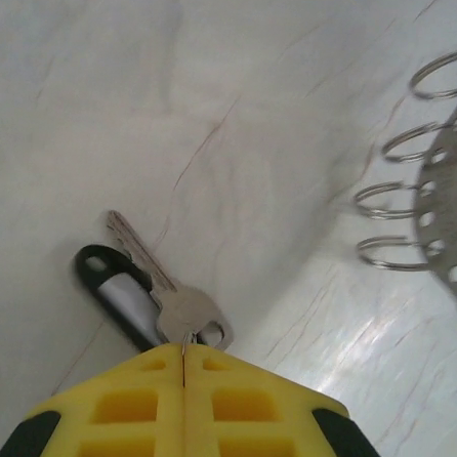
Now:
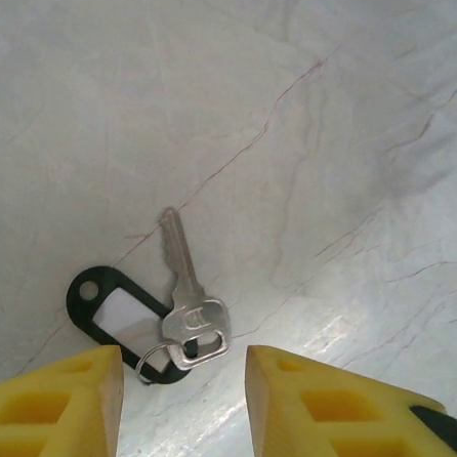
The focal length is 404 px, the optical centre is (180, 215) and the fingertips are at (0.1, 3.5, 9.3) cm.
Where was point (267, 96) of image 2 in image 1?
[162, 186]
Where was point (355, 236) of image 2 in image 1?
[308, 320]
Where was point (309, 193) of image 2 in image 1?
[240, 286]
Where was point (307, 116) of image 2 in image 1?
[216, 194]
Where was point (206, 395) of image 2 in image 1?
out of view
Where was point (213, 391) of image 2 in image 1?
out of view
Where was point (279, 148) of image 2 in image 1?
[189, 244]
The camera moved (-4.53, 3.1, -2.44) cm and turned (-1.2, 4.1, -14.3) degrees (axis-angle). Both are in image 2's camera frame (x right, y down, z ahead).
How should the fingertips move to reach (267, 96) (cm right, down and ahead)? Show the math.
Same point in image 1: (162, 186)
Lens distortion: small
Without the rotation = (162, 186) rotated by (1.2, -4.1, 14.3) degrees = (142, 170)
Shift in x = 142 - 267 = -125 px
Pixels from centre = 142 - 180 = -38 px
Depth = (focal length × move right - pixels from centre × move ahead) / shift = (404 × (-4.53) - (-38) × (-2.44)) / (-125) = (-1830.12 - 92.72) / (-125) = -1922.84 / (-125) = 15.4 cm
Right of the camera = (x - centre x) × depth / focal length = (267 - 180) × 15.4 / 404 = 3.3 cm
Down from the camera = (y - centre y) × depth / focal length = (96 - 215) × 15.4 / 404 = -4.5 cm
Offset = (right, down, depth) - fingertips = (3.3, -4.5, 15.4) - (0.1, 3.5, 9.3) = (3.2, -8.0, 6.1) cm
Between the fingers? no
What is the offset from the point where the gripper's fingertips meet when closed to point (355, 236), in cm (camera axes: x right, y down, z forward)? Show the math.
Same point in image 1: (308, 320)
Lens distortion: small
Without the rotation = (308, 320) rotated by (1.2, -4.1, 14.3) degrees = (249, 333)
Shift in x = 249 - 355 = -106 px
Pixels from centre = 249 - 180 = 69 px
Depth = (focal length × move right - pixels from centre × move ahead) / shift = (404 × (-4.53) - 69 × (-2.44)) / (-106) = (-1830.12 - (-168.36)) / (-106) = -1661.76 / (-106) = 15.7 cm
Right of the camera = (x - centre x) × depth / focal length = (355 - 180) × 15.7 / 404 = 6.8 cm
Down from the camera = (y - centre y) × depth / focal length = (236 - 215) × 15.7 / 404 = 0.8 cm
Offset = (right, down, depth) - fingertips = (6.8, 0.8, 15.7) - (0.1, 3.5, 9.3) = (6.7, -2.7, 6.4) cm
Between the fingers? no
